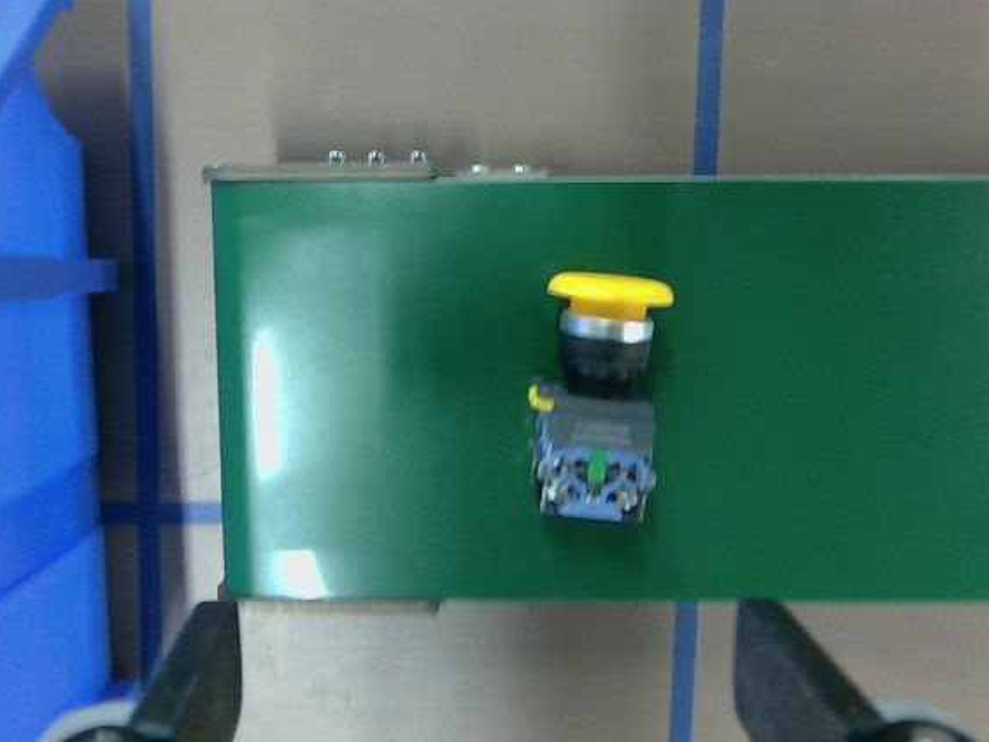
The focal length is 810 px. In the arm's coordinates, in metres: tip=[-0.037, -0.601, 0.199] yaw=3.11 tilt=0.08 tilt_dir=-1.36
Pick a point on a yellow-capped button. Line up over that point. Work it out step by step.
Yellow-capped button: pixel (600, 295)
Going straight down, the gripper lands at: (478, 473)
Error right in the picture ≈ 0.043 m
Error up in the picture ≈ 0.062 m
Picture right, in the arm's axes = (cos(yaw), sin(yaw)) = (cos(3.11), sin(3.11)) = (-1.000, 0.032)
Picture up, in the arm's axes = (-sin(yaw), cos(yaw)) = (-0.032, -1.000)
Move = error right × picture right + error up × picture up = 0.043 × (-1.000, 0.032) + 0.062 × (-0.032, -1.000) = (-0.045, -0.061) m
Goal = tip + move = (-0.037, -0.601) + (-0.045, -0.061) = (-0.082, -0.662) m
Distance to move = √((-0.045)² + (-0.061)²) = 0.076 m
Already lined up (within 0.02 m)? 0.076 ≥ 0.02, so no
